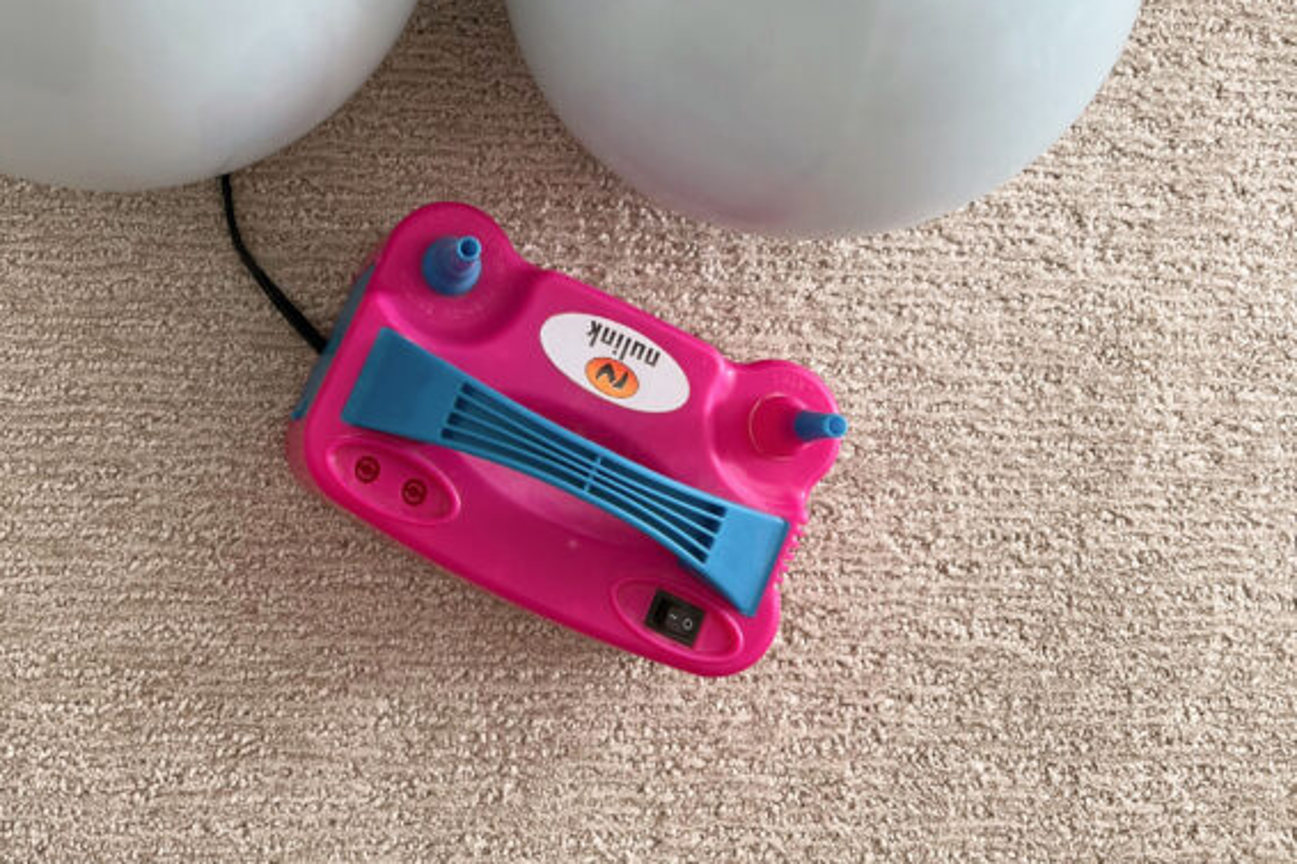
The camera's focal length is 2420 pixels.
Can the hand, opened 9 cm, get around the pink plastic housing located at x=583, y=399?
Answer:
Nope.
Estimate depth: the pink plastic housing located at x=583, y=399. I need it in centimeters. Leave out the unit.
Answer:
97.6
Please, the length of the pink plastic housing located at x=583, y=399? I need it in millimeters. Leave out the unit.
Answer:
208
